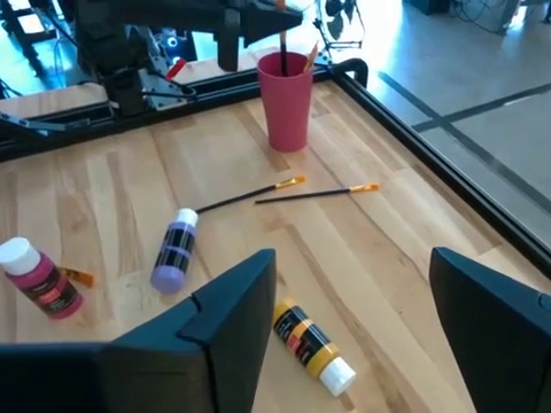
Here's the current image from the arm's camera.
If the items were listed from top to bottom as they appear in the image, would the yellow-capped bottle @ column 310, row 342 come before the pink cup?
No.
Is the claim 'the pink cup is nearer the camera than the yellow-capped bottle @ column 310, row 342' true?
No.
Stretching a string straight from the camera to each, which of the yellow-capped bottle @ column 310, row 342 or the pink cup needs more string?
The pink cup.
